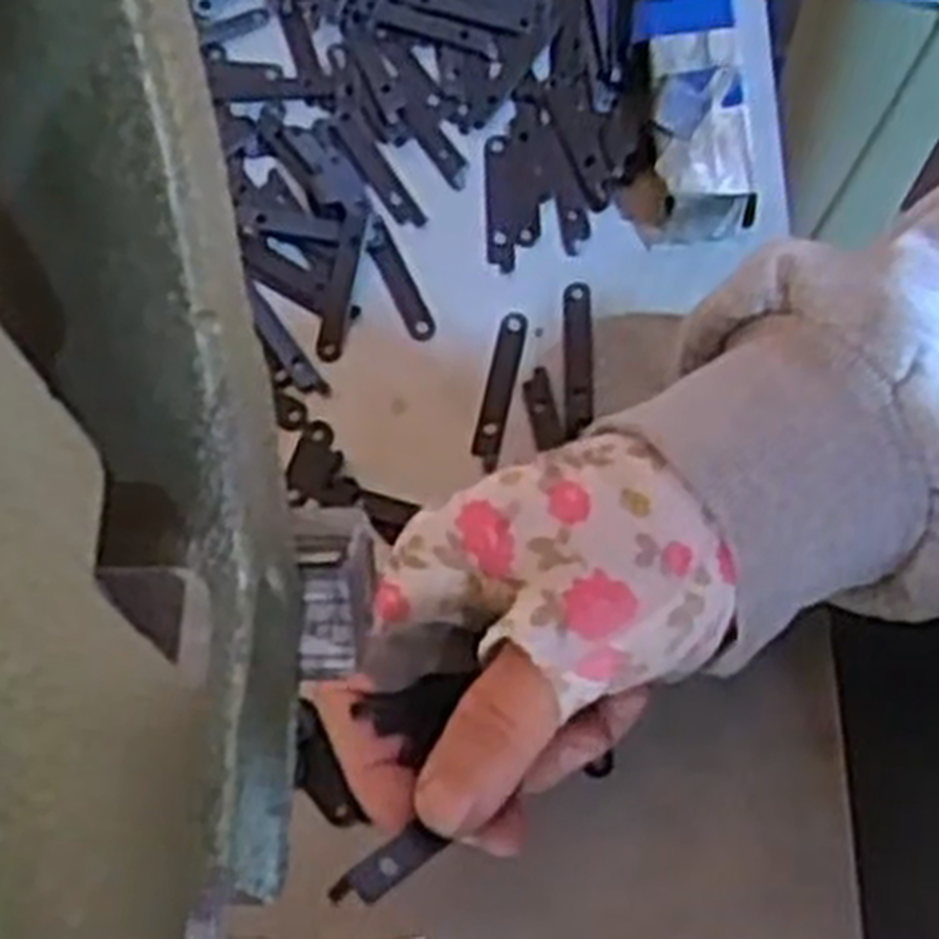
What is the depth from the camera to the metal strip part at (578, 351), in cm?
45.2
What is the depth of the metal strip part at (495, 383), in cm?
45.0
